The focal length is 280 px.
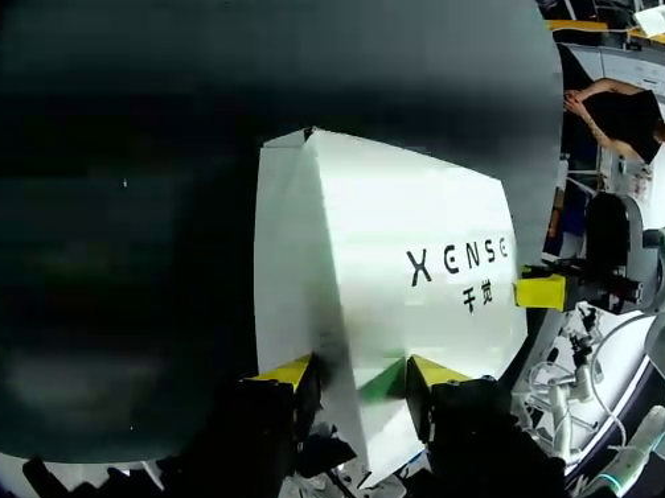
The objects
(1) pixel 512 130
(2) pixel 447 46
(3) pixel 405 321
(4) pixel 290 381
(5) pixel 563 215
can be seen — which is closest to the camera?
(4) pixel 290 381

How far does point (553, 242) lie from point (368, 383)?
15.077 feet

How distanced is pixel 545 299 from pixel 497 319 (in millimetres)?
50

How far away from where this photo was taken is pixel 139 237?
109mm

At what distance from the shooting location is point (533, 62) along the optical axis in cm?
30.1

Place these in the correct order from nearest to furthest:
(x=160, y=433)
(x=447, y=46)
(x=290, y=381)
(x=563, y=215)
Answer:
(x=290, y=381) → (x=160, y=433) → (x=447, y=46) → (x=563, y=215)

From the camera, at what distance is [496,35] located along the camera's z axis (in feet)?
0.729

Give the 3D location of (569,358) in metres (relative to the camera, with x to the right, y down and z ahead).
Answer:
(3.273, 1.552, 2.639)

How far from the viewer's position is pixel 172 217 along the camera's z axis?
0.383ft

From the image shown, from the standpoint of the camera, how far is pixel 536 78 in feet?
1.035

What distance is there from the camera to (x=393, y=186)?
110 mm

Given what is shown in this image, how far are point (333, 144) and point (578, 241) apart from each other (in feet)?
15.096

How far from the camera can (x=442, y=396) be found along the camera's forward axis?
0.069 m

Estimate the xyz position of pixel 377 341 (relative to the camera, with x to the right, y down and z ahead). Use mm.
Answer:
(16, 34, 99)

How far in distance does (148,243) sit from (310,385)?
0.097 metres

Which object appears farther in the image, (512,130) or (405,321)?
(512,130)

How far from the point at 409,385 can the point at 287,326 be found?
58 mm

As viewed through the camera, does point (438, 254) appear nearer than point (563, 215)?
Yes

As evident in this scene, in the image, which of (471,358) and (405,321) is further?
(471,358)

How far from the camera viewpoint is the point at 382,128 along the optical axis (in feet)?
0.565

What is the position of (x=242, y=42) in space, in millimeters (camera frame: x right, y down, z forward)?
(-49, -103, 107)

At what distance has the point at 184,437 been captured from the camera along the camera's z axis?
142 mm

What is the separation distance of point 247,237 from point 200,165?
0.045 metres
